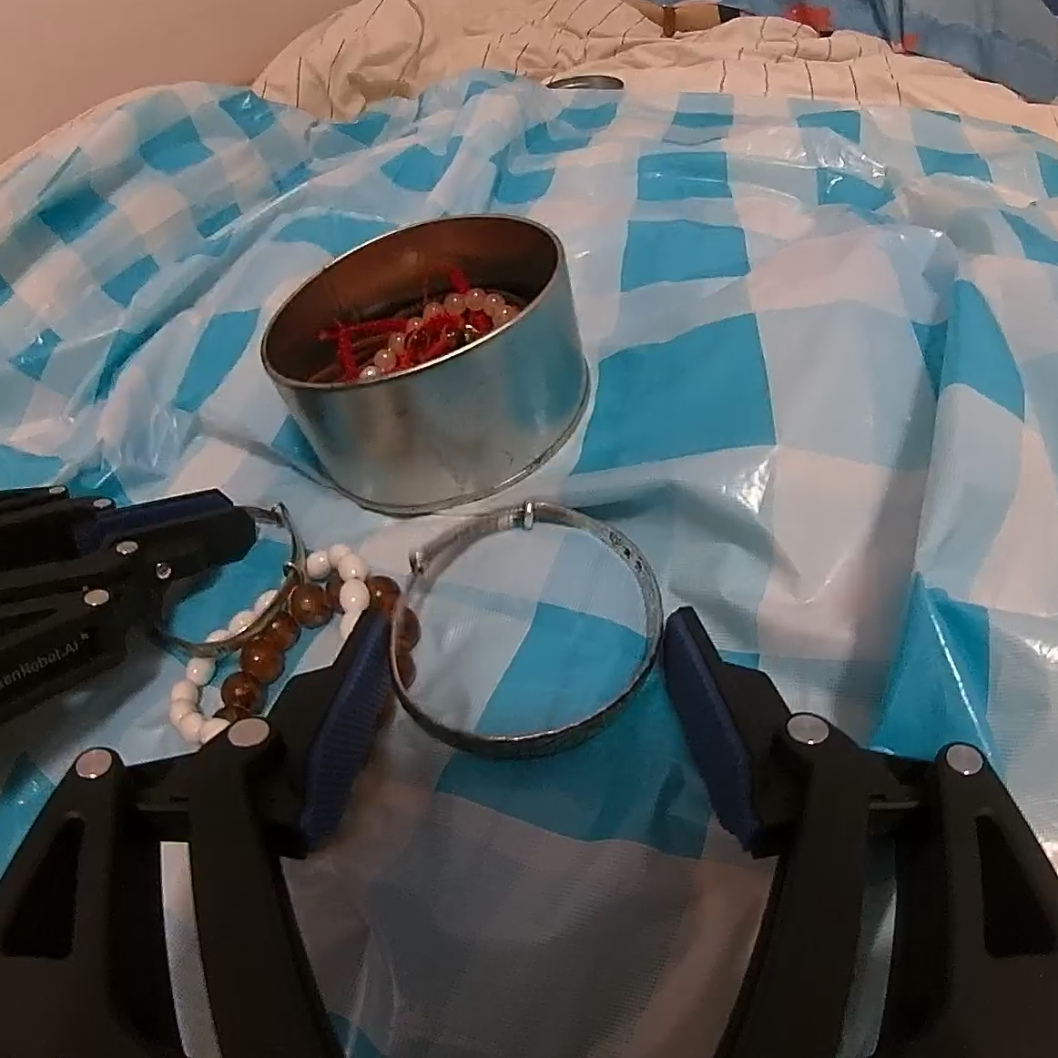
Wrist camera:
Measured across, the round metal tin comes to 3.3 inches.
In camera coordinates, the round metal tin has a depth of 5.7 inches.
